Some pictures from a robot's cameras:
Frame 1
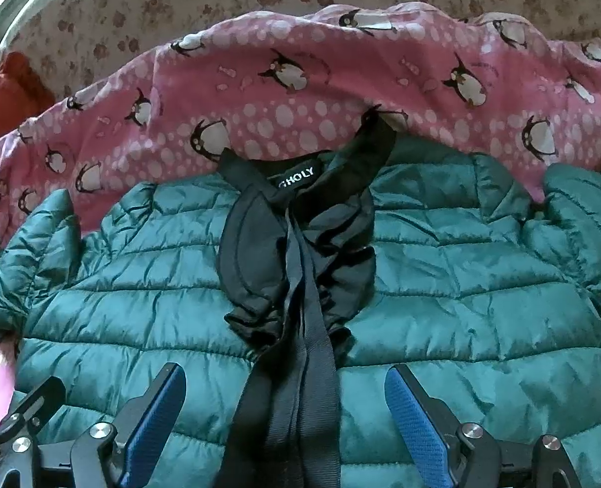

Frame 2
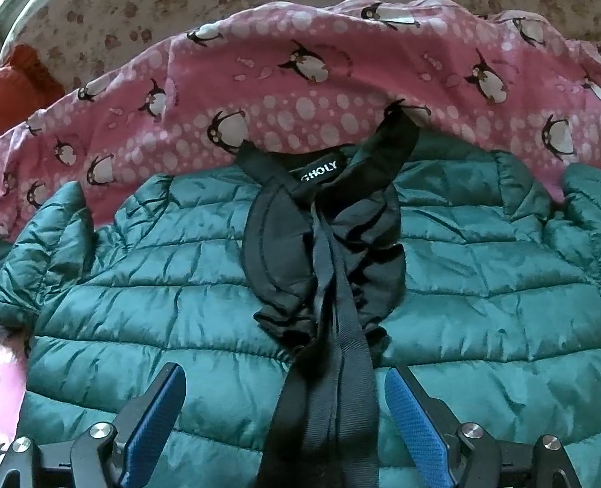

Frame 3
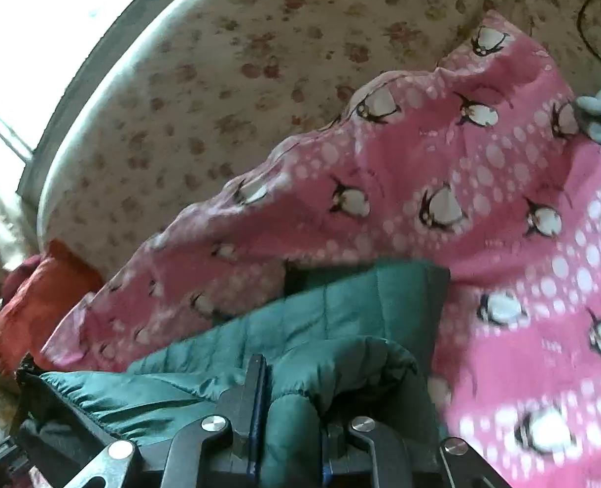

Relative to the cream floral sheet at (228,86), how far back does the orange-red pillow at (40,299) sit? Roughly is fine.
Approx. 18 cm
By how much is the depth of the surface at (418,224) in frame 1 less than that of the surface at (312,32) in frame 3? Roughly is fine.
8 cm
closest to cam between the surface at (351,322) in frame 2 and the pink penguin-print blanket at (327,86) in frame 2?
The surface at (351,322) in frame 2
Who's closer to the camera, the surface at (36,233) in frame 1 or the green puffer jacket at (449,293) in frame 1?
The green puffer jacket at (449,293) in frame 1
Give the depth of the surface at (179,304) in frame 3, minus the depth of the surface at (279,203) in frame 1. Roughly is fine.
16 cm
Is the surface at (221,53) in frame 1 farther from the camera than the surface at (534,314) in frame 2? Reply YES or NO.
YES
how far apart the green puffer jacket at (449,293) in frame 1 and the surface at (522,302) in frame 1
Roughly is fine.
Approx. 5 cm
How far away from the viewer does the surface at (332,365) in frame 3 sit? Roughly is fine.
Approx. 9 cm
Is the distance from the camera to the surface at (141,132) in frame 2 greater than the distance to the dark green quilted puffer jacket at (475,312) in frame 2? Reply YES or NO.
YES
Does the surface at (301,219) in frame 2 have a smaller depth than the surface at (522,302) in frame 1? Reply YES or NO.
NO
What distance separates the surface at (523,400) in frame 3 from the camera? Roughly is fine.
Approx. 16 cm
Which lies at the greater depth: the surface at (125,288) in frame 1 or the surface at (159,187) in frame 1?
The surface at (159,187) in frame 1
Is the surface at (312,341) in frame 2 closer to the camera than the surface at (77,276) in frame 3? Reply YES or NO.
YES
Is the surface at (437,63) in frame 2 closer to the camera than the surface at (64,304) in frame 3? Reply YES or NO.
YES
